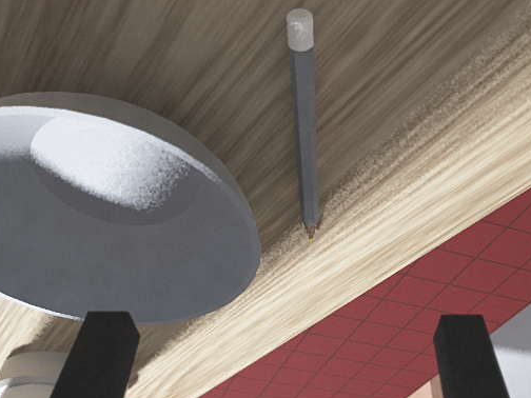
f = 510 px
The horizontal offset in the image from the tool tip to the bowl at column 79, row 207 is four inches left.
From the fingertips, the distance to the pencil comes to four inches.
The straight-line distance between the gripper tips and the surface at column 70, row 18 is five inches.
